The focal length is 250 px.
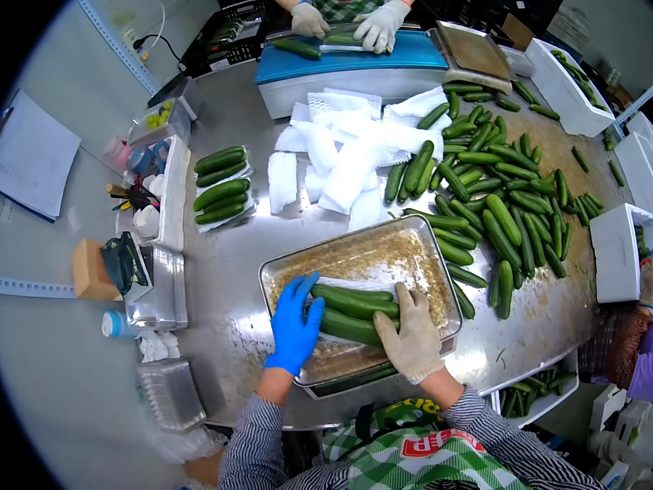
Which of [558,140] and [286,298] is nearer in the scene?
[286,298]

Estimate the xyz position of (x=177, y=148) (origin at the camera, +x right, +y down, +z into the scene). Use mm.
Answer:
(-450, -282, 607)

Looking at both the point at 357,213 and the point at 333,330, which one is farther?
the point at 357,213

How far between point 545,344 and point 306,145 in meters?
0.865

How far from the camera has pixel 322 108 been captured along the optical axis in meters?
0.591

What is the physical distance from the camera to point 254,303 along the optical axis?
21.98 inches

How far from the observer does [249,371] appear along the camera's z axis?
531mm

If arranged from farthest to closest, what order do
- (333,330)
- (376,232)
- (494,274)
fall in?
(494,274), (376,232), (333,330)

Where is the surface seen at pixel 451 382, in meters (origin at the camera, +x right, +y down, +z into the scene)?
(0.179, 0.207, 0.298)

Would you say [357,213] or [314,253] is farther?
[357,213]

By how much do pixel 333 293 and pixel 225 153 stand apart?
1.572 feet

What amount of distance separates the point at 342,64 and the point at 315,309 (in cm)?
55.8

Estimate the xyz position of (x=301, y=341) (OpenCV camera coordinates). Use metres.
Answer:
(-0.039, 0.140, 0.346)

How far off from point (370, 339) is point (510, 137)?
0.772 meters

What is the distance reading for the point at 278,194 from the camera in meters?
0.573

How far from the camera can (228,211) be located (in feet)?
1.852

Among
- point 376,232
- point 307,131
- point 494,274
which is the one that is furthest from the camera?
point 307,131

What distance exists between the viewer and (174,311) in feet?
1.656

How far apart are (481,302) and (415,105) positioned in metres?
0.541

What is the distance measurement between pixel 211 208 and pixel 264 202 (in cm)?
14.2

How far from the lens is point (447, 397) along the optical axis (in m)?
0.282

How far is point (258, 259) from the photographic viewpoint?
57.8cm

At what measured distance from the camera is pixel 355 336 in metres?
0.376
